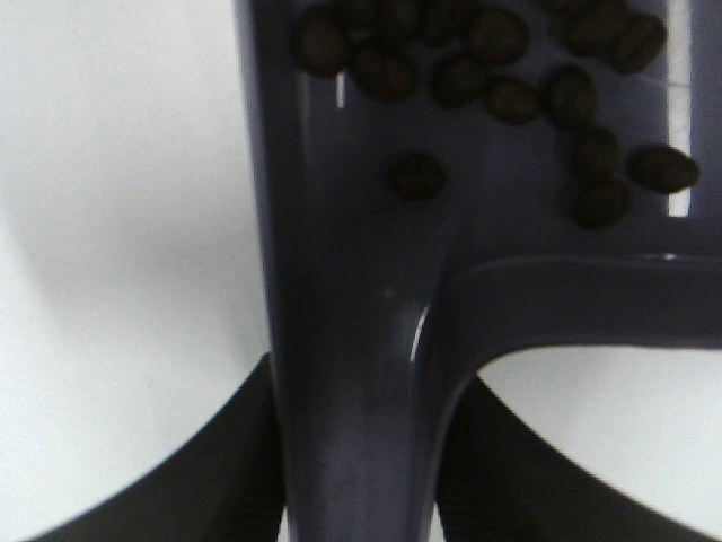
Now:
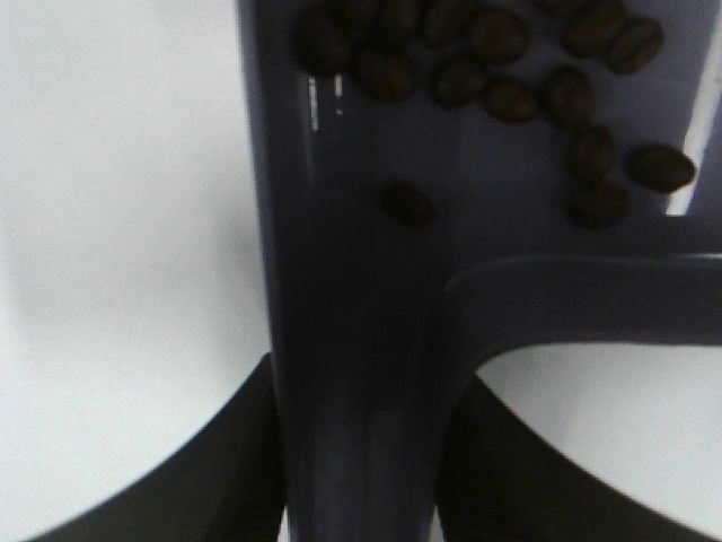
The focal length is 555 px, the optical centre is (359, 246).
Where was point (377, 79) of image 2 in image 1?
moved
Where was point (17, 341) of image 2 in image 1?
out of view
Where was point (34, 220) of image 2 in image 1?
out of view
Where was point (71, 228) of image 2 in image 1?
out of view
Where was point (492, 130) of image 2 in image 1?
moved
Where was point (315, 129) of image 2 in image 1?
moved
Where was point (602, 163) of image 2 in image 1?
moved
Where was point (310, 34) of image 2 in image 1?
moved
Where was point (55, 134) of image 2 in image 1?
out of view
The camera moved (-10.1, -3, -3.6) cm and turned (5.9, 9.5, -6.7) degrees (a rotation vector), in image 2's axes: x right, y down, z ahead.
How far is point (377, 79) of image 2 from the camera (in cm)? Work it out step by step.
In image 1: it moved, so can't triangulate
Estimated depth ≈ 10.6 cm
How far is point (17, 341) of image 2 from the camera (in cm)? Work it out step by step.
In image 1: out of view, so can't triangulate
Estimated depth ≈ 14.0 cm
